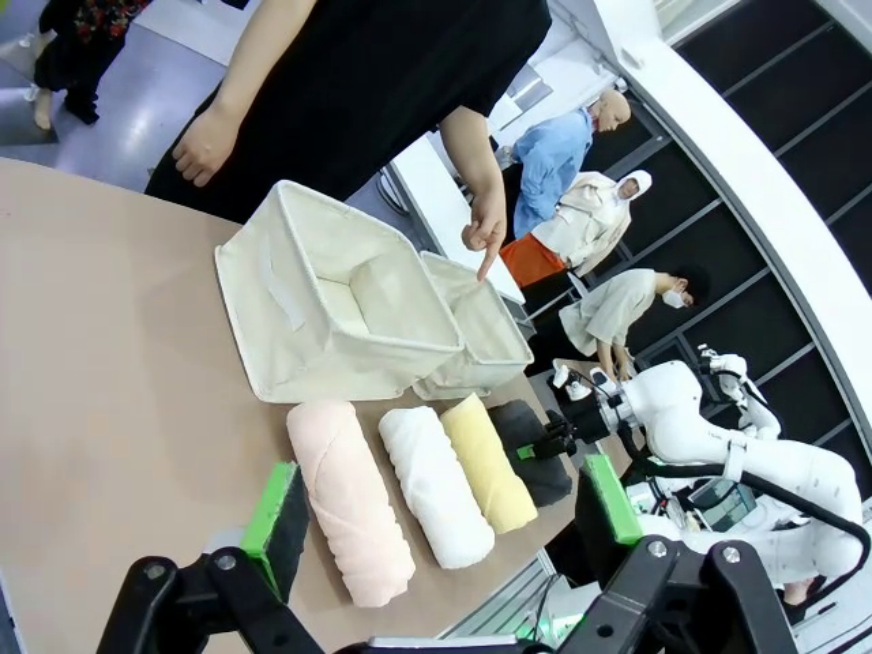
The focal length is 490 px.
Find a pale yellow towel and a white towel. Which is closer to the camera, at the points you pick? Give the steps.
Pale yellow towel: pixel (500, 493), depth ≈ 69.6 cm
White towel: pixel (438, 491), depth ≈ 57.4 cm
Compare the depths: 57.4 < 69.6
Closer: white towel
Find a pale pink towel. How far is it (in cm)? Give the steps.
Pixel: (352, 510)
Edges: (316, 515), (385, 488)
Size in the image = √((385 − 316)² + (515 − 488)²) = 74 px
Real size ≈ 7.4 cm
Distance = focal length × real size ÷ size in the image = 490 × 7.4 ÷ 74 = 49.0 cm
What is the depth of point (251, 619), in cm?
7.8
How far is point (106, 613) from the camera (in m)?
0.253
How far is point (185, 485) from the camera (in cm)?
37.6
